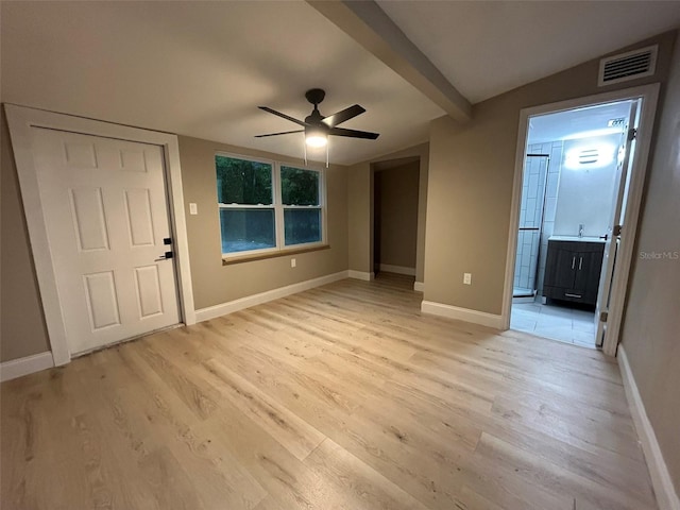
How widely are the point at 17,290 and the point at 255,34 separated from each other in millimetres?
2638

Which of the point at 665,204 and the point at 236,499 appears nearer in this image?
the point at 236,499

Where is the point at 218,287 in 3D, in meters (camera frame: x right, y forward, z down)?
(-1.52, 3.43, 0.40)

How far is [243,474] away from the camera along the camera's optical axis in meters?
1.37

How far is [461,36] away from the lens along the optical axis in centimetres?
184

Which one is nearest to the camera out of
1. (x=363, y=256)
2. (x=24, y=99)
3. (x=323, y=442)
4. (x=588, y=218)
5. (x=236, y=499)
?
(x=236, y=499)

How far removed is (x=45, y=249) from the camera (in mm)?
2242

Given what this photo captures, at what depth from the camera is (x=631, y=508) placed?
1190 mm

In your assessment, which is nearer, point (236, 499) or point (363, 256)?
point (236, 499)

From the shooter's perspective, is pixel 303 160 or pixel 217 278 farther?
pixel 303 160

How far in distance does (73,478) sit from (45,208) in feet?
6.76

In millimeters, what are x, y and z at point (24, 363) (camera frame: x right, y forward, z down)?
(-2555, 2229, 883)

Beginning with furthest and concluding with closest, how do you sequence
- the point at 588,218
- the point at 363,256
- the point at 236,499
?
the point at 363,256
the point at 588,218
the point at 236,499

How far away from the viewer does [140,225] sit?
9.17ft

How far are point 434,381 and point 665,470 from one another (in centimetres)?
113

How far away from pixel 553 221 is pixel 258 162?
14.1 feet

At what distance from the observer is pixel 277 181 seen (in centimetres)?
405

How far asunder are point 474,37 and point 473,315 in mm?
2576

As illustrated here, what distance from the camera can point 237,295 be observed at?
3.64 metres

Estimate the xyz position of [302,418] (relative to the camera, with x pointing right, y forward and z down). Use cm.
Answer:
(-24, 174, 103)

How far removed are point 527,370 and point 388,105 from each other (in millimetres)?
2684

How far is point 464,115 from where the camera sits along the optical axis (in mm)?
2736

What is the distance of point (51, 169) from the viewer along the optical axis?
2.28 meters
